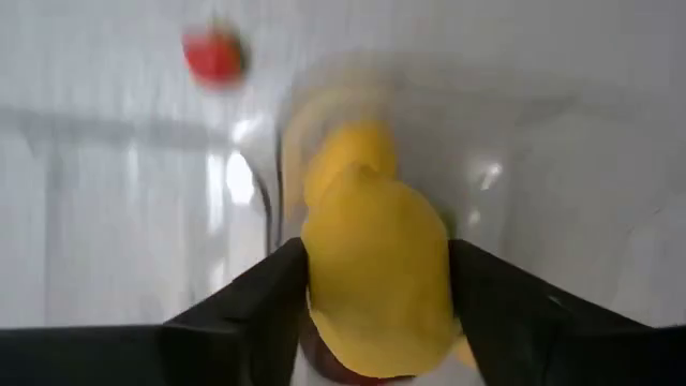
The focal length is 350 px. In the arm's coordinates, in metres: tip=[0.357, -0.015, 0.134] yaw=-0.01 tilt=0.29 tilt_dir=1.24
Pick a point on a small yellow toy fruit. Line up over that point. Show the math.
Small yellow toy fruit: pixel (377, 272)
Spot straight below the gripper: (378, 256)
Gap right in the image: about -0.003 m
Gap up in the image: about 0.001 m
Image right, in the arm's axes = (cos(yaw), sin(yaw)) = (cos(-0.01), sin(-0.01)) = (1.000, -0.010)
Image up, in the arm's axes = (-sin(yaw), cos(yaw)) = (0.010, 1.000)
Move = gap right * image right + gap up * image up = -0.003 * (1.000, -0.010) + 0.001 * (0.010, 1.000) = (-0.003, 0.001) m
Target = tip + move = (0.357, -0.015) + (-0.003, 0.001) = (0.354, -0.014) m
Distance to move = sqrt((-0.003)^2 + 0.001^2) = 0.003 m
Already lined up (within 0.02 m)? 0.003 < 0.02, so yes
